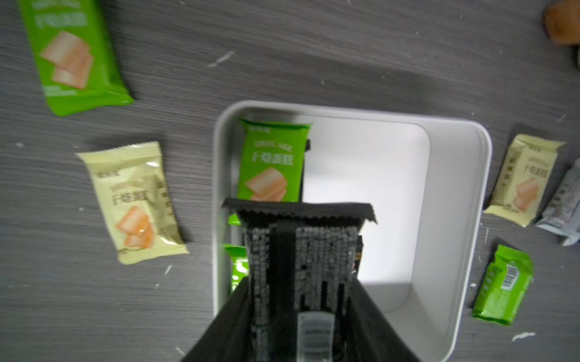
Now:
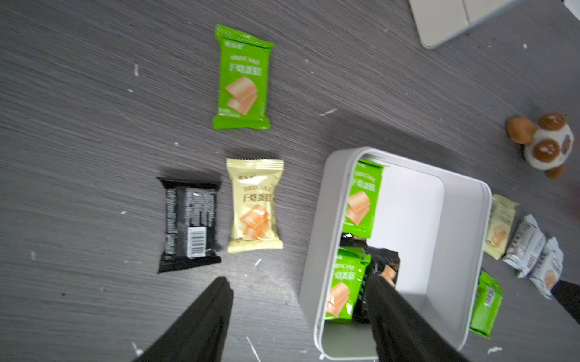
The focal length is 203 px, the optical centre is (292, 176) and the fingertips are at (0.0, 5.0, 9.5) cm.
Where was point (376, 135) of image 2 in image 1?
[306, 80]
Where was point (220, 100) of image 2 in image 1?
[41, 75]
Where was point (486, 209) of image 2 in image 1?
[483, 165]
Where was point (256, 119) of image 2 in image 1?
[102, 92]
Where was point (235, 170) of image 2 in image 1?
[94, 167]
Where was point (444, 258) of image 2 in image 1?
[431, 237]
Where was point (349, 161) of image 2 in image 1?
[220, 129]
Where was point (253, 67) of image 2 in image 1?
[72, 13]
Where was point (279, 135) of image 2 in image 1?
[154, 107]
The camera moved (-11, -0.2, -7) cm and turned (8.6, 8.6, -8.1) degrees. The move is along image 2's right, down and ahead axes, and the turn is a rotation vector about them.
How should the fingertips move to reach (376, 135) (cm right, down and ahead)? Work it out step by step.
Match in image 1: (306, 80)
Lens distortion: small
With the camera's turn undone = (306, 80) rotated by (-8.6, -8.6, 8.1) degrees = (286, 116)
Shift in x = 286 - 376 = -90 px
Pixels from centre = 286 - 292 = -6 px
Depth = (focal length * move right - pixels from centre * move ahead) / shift = (203 * (-11) - (-6) * (-7)) / (-90) = (-2233 - 42) / (-90) = -2275 / (-90) = 25.3 cm
Right of the camera ~ 10.5 cm
Down from the camera ~ -4.7 cm
From the fingertips = (right, down, depth) - fingertips = (10.5, -4.7, 25.3) - (0.0, 5.0, 9.5) = (10.5, -9.7, 15.8) cm
If I closed now, would that point be between the fingertips? no
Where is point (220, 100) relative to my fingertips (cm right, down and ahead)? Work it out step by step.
Match in image 1: (41, 75)
Lens distortion: small
With the camera's turn undone = (41, 75) rotated by (-8.6, -8.6, 8.1) degrees = (-7, 53)
Shift in x = -7 - 220 = -227 px
Pixels from centre = -7 - 292 = -299 px
Depth = (focal length * move right - pixels from centre * move ahead) / shift = (203 * (-11) - (-299) * (-7)) / (-227) = (-2233 - 2093) / (-227) = -4326 / (-227) = 19.1 cm
Right of the camera ~ -6.7 cm
Down from the camera ~ -6.6 cm
From the fingertips = (right, down, depth) - fingertips = (-6.7, -6.6, 19.1) - (0.0, 5.0, 9.5) = (-6.7, -11.6, 9.6) cm
If I closed now, would that point be between the fingertips? no
